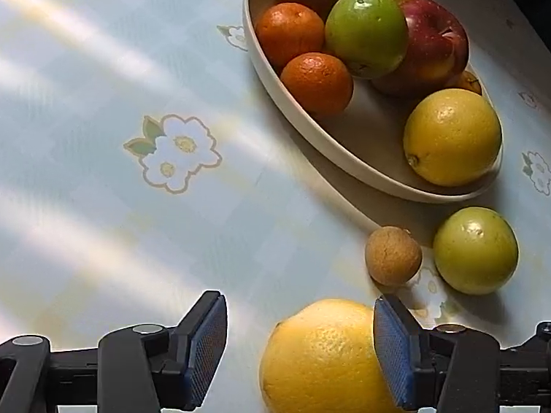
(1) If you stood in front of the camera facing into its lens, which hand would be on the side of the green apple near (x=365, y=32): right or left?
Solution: left
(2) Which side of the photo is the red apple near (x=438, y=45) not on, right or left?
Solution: left
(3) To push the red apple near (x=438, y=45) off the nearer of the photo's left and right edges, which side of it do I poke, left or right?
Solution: left
